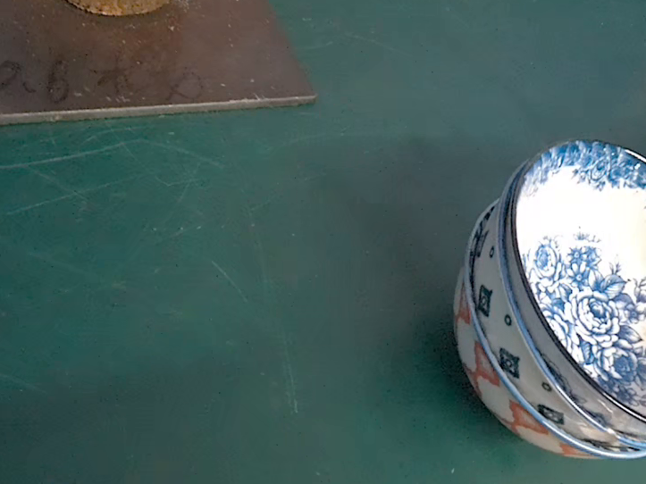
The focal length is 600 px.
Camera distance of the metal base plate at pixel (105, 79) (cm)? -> The depth is 27.5 centimeters.
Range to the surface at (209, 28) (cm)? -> About 30.5 centimeters.
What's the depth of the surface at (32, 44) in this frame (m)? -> Looks like 0.275 meters.
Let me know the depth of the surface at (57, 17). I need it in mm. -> Around 285 millimeters.
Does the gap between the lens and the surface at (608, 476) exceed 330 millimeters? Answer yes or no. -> No.
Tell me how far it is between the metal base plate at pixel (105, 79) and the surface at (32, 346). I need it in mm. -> Close to 107 millimeters.
